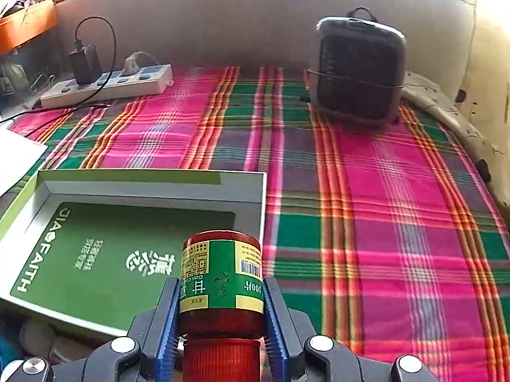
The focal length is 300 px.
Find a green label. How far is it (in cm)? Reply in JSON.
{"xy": [222, 290], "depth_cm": 9.5}
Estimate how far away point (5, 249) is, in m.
0.241
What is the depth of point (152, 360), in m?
0.071
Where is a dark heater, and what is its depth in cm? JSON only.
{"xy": [359, 75], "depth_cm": 29.7}
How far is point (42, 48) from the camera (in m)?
0.551
